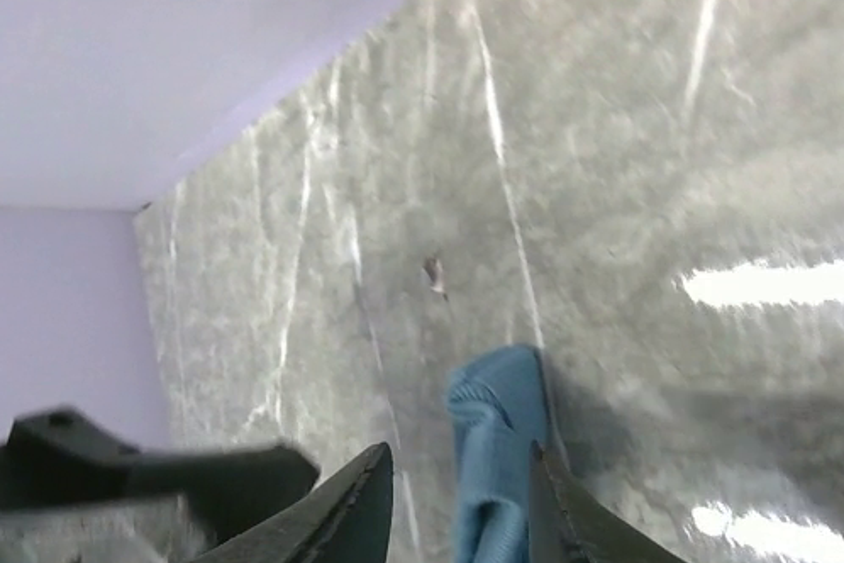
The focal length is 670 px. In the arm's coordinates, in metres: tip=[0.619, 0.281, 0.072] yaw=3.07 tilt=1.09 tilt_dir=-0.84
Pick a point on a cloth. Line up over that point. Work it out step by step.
Cloth: pixel (495, 399)
Going straight down, the gripper lands at: (606, 426)
Gap right in the image ≈ -0.022 m
Gap up in the image ≈ 0.005 m
Image right, in the arm's axes = (cos(yaw), sin(yaw)) = (cos(3.07), sin(3.07)) = (-0.997, 0.072)
Image up, in the arm's axes = (-sin(yaw), cos(yaw)) = (-0.072, -0.997)
Move = gap right * image right + gap up * image up = -0.022 * (-0.997, 0.072) + 0.005 * (-0.072, -0.997) = (0.022, -0.007) m
Target = tip + move = (0.619, 0.281) + (0.022, -0.007) = (0.641, 0.274) m
Length of the move = sqrt(0.022^2 + (-0.007)^2) = 0.023 m
Lined up before moving (within 0.02 m)? 0.023 >= 0.02, so no
